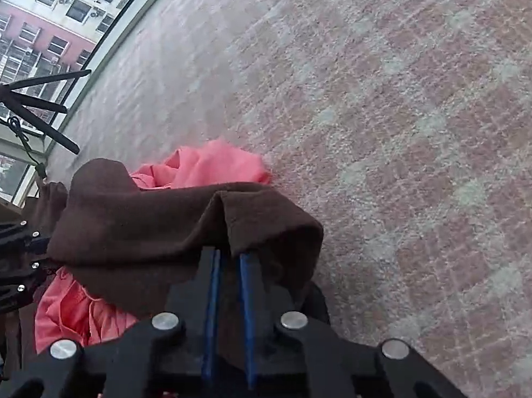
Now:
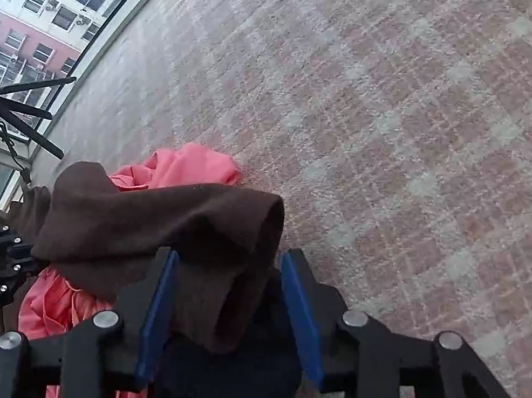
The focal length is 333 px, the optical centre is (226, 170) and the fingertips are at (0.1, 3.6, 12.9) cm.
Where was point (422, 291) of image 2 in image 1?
[467, 308]
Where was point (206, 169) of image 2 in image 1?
[234, 169]
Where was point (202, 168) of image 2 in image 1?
[229, 168]
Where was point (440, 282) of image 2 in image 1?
[485, 299]
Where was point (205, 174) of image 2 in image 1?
[233, 174]
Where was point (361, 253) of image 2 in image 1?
[403, 266]
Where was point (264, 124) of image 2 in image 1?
[295, 122]
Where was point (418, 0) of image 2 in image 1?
out of view
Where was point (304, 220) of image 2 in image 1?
[341, 228]
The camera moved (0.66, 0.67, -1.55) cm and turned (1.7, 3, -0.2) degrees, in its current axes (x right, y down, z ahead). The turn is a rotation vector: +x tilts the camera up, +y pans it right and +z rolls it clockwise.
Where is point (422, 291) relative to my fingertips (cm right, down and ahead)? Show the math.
Same point in image 1: (467, 308)
Lens distortion: too large to triangulate
Estimated depth ~ 11.4 cm
Right of the camera ~ 8.1 cm
Down from the camera ~ 5.0 cm
From the fingertips = (right, down, depth) - fingertips = (8.1, 5.0, 11.4) - (0.1, 3.6, 12.9) = (8.0, 1.4, -1.5) cm
Is that point where the fingertips would close? no
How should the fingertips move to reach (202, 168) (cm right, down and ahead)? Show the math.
Same point in image 1: (229, 168)
Lens distortion: small
With the camera's turn undone = (229, 168) rotated by (-1.7, -3, 0.2) degrees = (212, 178)
Shift in x = 212 - 202 = 10 px
Pixels from centre = 212 - 226 = -14 px
Depth = (focal length * move right - pixels from centre * move ahead) / shift = (333 * 0.66 - (-14) * (-1.55)) / 10 = (219.78 - 21.7) / 10 = 198.08 / 10 = 19.8 cm
Right of the camera = (x - centre x) * depth / focal length = (202 - 226) * 19.8 / 333 = -1.4 cm
Down from the camera = (y - centre y) * depth / focal length = (168 - 170) * 19.8 / 333 = -0.1 cm
From the fingertips = (right, down, depth) - fingertips = (-1.4, -0.1, 19.8) - (0.1, 3.6, 12.9) = (-1.5, -3.7, 6.9) cm
Is that point where the fingertips would close? no
